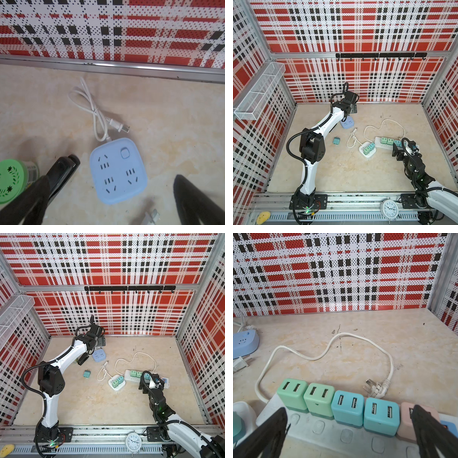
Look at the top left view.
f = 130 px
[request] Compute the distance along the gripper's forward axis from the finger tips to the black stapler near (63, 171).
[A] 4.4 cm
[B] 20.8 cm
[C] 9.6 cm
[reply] [C]
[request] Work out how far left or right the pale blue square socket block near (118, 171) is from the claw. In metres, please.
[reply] 0.016 m to the right
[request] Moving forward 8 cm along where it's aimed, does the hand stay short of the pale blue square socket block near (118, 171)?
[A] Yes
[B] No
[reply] [A]
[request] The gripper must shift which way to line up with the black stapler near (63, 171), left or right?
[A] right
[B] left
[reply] [B]
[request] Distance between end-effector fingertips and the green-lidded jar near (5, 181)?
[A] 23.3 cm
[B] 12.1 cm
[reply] [A]
